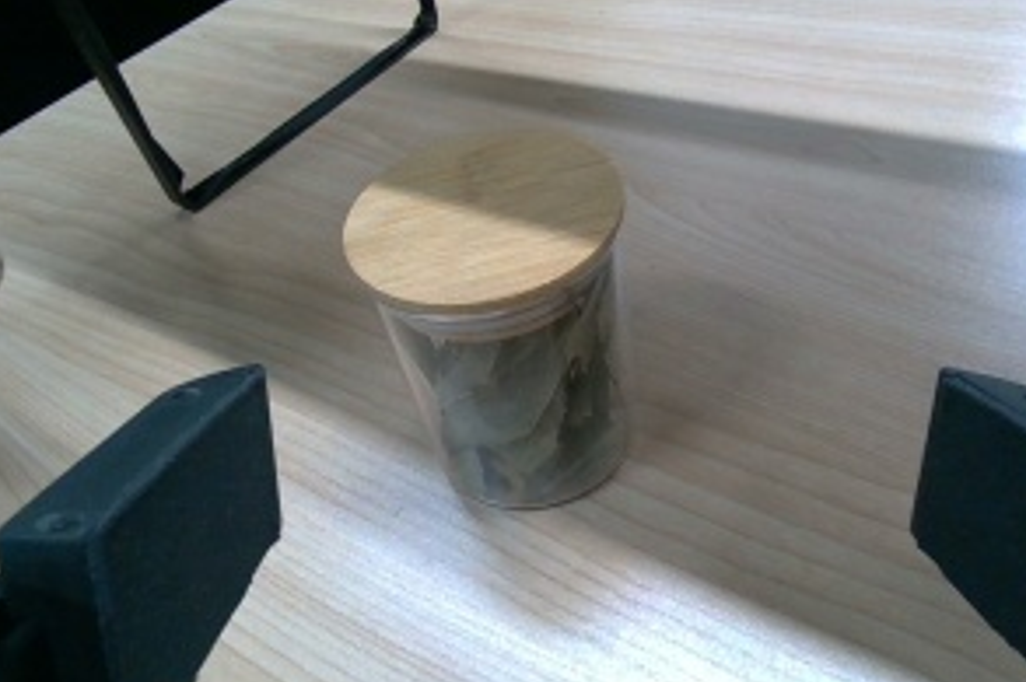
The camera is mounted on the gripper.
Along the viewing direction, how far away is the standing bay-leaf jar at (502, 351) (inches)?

6.9

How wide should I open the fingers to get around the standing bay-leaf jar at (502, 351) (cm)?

5.5

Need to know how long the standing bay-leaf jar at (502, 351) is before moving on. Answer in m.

0.102

